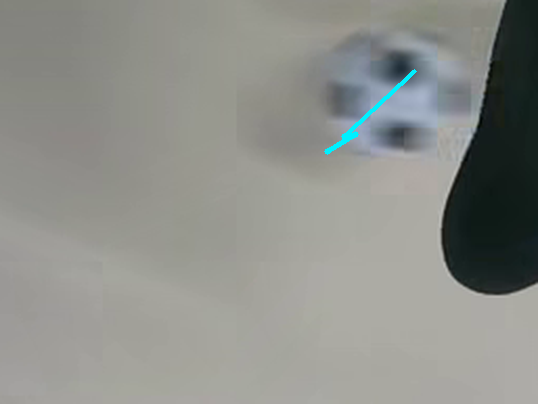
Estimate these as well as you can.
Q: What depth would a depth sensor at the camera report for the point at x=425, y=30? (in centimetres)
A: around 13.6 centimeters
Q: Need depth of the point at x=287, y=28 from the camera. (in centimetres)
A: around 13.5 centimeters
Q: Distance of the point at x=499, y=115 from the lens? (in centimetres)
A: around 8.7 centimeters
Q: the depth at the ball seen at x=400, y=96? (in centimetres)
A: around 14.4 centimeters
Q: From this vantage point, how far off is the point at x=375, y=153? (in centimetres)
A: around 15.1 centimeters
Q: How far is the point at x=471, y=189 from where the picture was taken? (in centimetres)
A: around 9.7 centimeters
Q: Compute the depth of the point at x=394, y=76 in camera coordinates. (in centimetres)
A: around 14.1 centimeters
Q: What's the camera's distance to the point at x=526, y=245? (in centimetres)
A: around 8.2 centimeters
